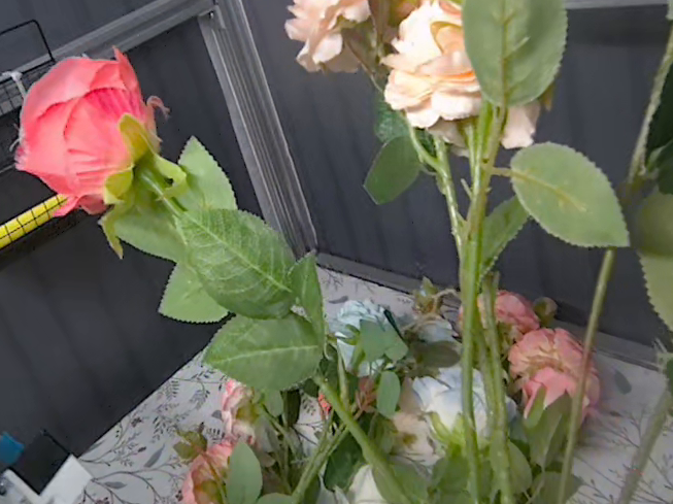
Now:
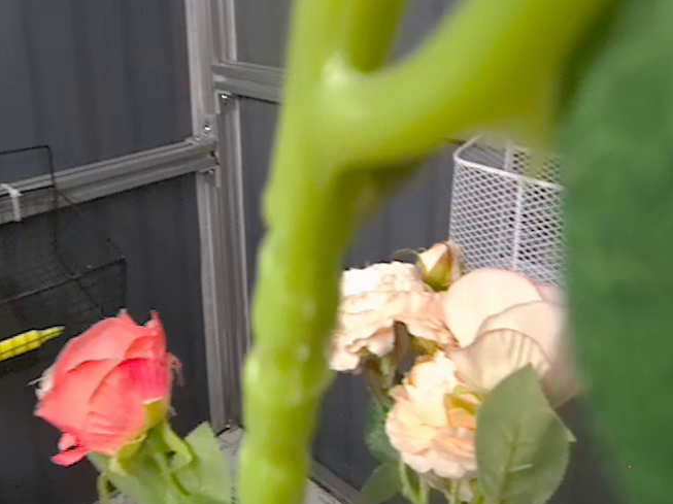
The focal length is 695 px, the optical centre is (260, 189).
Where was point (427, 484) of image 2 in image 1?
[440, 140]
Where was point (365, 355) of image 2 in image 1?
[345, 27]
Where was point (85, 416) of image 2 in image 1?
[64, 157]
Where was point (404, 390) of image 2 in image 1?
[395, 51]
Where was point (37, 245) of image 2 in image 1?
hidden
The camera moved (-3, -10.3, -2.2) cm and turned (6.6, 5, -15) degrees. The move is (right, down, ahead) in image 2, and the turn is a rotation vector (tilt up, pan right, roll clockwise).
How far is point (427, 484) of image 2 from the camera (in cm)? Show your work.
In image 1: (440, 140)
Lens distortion: small, but non-square pixels can throw off triangulation
Depth ≈ 34.3 cm
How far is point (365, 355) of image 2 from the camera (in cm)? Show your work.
In image 1: (345, 27)
Lens distortion: small, but non-square pixels can throw off triangulation
Depth ≈ 35.2 cm
